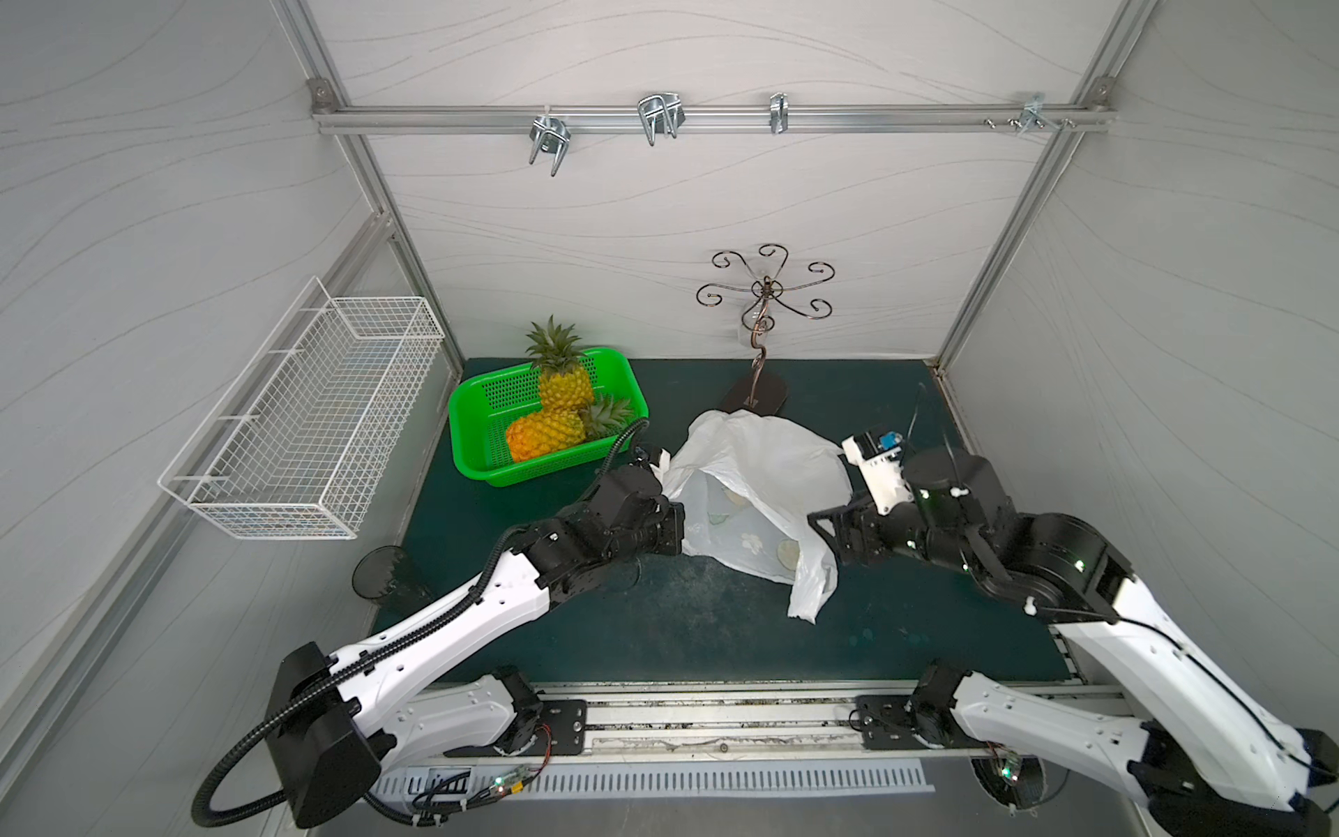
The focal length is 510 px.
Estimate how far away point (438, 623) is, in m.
0.45
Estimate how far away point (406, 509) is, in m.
1.04
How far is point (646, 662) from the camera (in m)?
0.81
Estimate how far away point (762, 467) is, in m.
0.92
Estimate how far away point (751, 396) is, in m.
1.12
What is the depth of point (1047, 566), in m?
0.41
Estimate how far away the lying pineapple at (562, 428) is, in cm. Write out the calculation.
Real size ≈ 22.3 cm
Edge pixels: (505, 442), (620, 413)
Size in pixels = sqrt((620 - 505)^2 + (442 - 413)^2) = 119 px
Distance = focal length * real size / size in pixels = 510 * 22.3 / 119 = 95.6 cm
